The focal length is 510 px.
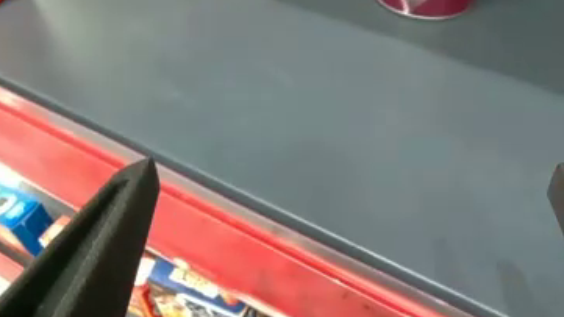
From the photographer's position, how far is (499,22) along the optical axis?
32.8cm

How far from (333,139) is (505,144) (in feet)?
0.30

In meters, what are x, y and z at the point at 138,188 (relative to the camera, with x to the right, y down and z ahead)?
(-0.030, 0.007, 0.112)

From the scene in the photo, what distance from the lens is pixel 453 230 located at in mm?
229

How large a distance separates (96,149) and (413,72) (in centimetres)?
17.8

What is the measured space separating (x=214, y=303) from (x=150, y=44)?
246 millimetres

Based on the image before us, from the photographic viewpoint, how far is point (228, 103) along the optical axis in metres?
0.28

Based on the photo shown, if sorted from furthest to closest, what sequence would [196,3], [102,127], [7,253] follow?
[7,253] → [196,3] → [102,127]

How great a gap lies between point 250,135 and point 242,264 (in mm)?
66

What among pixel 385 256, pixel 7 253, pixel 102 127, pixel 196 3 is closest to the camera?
pixel 385 256

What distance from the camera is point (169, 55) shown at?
0.999 feet

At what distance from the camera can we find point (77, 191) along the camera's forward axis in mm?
281

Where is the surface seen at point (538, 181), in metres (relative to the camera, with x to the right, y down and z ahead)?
(0.130, 0.012, 0.248)

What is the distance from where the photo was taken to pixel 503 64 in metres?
0.30

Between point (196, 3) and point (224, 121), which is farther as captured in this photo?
point (196, 3)

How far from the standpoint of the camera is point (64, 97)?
0.28 m

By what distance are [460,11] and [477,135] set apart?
4.22 inches

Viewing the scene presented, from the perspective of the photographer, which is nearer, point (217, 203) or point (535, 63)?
point (217, 203)

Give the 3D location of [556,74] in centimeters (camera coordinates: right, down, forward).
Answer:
(16.6, -5.1, 29.9)

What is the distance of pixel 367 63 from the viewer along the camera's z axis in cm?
30.1

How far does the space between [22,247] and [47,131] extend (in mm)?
424

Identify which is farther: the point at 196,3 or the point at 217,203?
the point at 196,3

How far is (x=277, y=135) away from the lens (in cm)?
26.5
